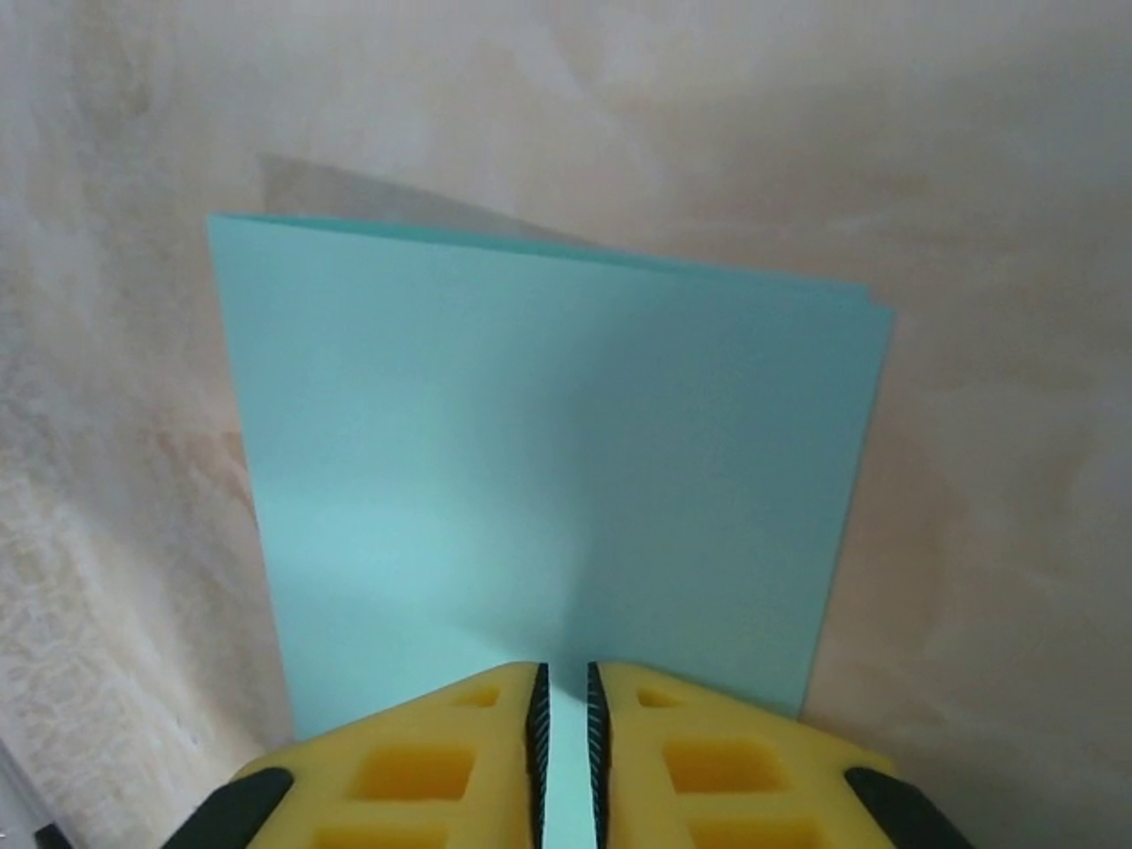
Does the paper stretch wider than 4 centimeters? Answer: Yes
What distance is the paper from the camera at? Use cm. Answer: 8.8
